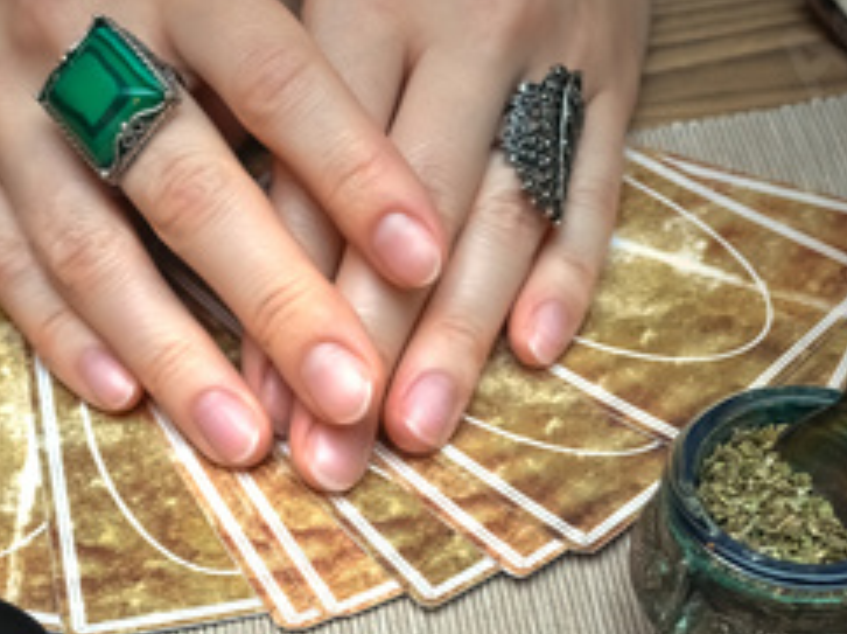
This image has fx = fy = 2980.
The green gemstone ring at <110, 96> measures twenty-five millimetres across.
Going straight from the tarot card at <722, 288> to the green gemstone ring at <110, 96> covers one hundred twenty-one millimetres.
